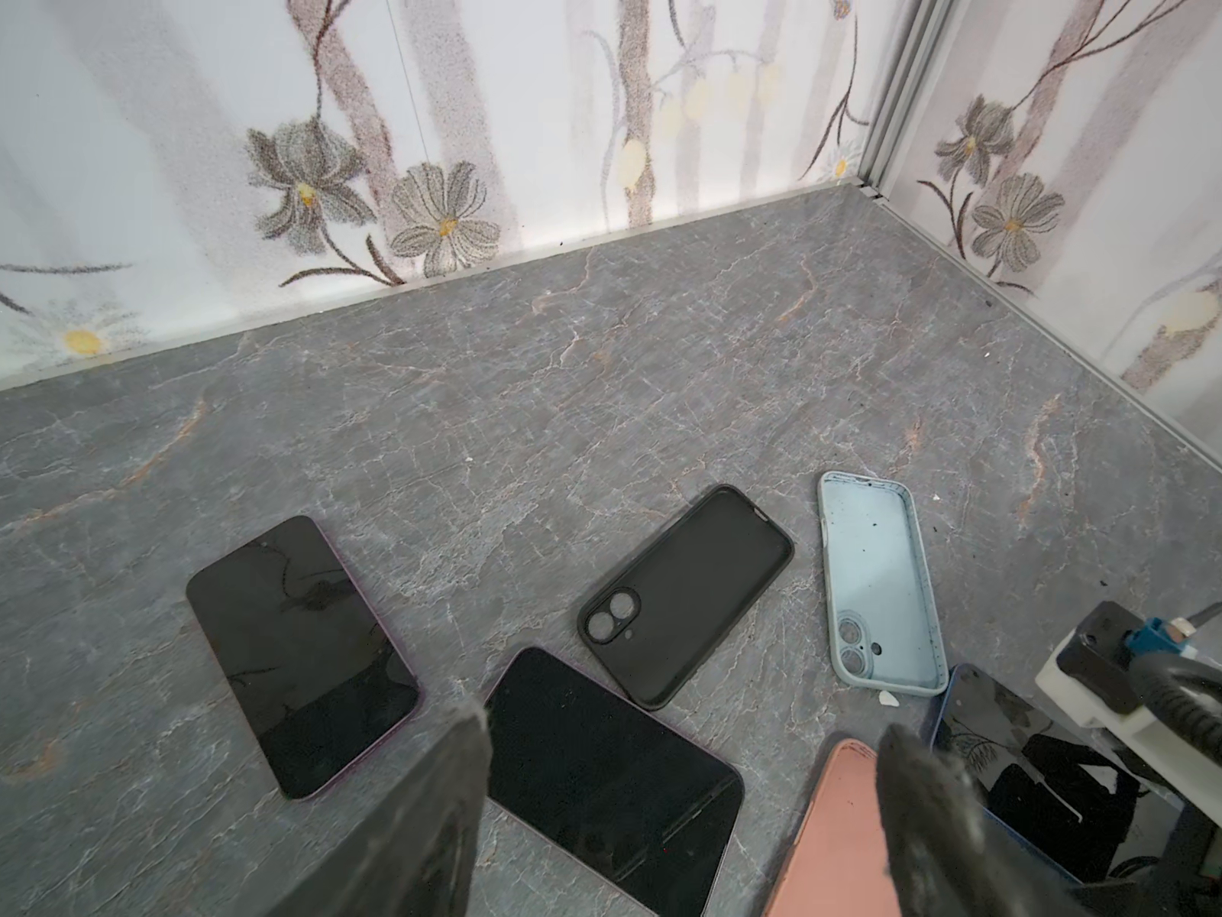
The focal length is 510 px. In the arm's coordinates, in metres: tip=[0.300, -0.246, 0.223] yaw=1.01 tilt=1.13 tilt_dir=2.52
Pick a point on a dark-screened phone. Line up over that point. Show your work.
Dark-screened phone: at (614, 786)
Where the gripper would land: (621, 832)
Error right in the picture: about -0.004 m
Error up in the picture: about 0.018 m
Picture right, in the arm's axes = (cos(yaw), sin(yaw)) = (cos(1.01), sin(1.01)) = (0.532, 0.847)
Picture up, in the arm's axes = (-sin(yaw), cos(yaw)) = (-0.847, 0.532)
Move = error right * picture right + error up * picture up = -0.004 * (0.532, 0.847) + 0.018 * (-0.847, 0.532) = (-0.017, 0.006) m
Target = tip + move = (0.300, -0.246) + (-0.017, 0.006) = (0.283, -0.240) m
Length of the move = sqrt((-0.017)^2 + 0.006^2) = 0.018 m
Lined up to begin with (within 0.02 m)? 0.018 < 0.02, so yes
